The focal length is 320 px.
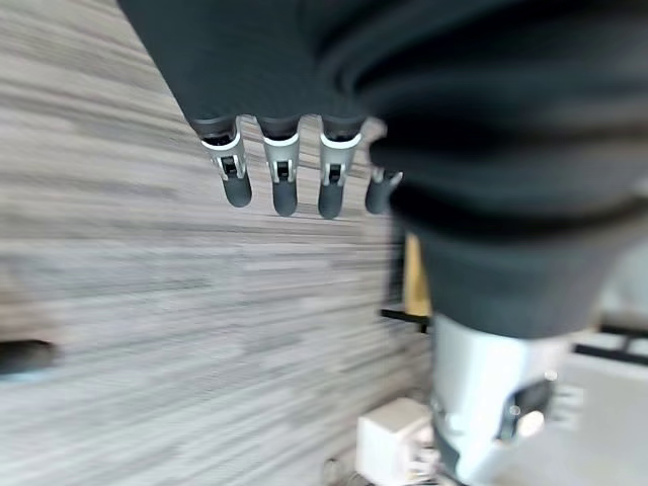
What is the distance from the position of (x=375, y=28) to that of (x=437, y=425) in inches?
5.28

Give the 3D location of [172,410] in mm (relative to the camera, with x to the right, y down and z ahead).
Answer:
(-319, 303, 638)

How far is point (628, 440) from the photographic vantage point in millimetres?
1215

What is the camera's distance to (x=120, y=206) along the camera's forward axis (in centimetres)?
54.9

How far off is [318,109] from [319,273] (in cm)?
79.8

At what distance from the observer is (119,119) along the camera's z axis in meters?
0.53

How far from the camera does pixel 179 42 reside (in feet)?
0.21

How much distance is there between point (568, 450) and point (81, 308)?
1839 millimetres

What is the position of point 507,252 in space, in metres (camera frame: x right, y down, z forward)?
(0.036, -0.002, 0.065)

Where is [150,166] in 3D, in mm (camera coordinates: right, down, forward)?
(-326, -171, 572)

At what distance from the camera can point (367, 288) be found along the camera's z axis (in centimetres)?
100.6

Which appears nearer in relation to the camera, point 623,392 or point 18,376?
point 18,376

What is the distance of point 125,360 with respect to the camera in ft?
1.89

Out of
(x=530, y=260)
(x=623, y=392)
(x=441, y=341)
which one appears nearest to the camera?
(x=530, y=260)

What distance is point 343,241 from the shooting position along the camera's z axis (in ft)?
3.03

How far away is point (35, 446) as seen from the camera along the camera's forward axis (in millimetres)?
494

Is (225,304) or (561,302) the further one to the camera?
(225,304)

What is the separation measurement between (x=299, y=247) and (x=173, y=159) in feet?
1.14

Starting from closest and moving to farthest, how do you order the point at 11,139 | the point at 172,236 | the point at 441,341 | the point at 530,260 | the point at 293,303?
1. the point at 530,260
2. the point at 441,341
3. the point at 11,139
4. the point at 172,236
5. the point at 293,303

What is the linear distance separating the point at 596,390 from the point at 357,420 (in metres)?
1.03

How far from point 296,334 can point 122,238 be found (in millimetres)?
456

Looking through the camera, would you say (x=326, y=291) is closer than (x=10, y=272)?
No

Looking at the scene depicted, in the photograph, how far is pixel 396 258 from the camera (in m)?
1.10
